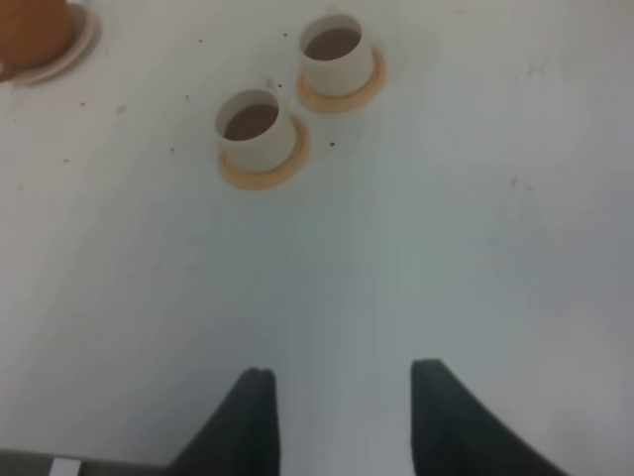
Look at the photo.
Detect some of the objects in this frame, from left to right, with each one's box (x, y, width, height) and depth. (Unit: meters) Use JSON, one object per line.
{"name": "beige saucer", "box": [11, 4, 86, 81], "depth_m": 0.636}
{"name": "white cup", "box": [215, 88, 82, 85], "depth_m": 0.441}
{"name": "beige saucer", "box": [219, 116, 91, 74], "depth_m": 0.467}
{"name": "beige saucer", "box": [296, 48, 90, 65], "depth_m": 0.487}
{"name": "white cup", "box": [300, 13, 74, 84], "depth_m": 0.459}

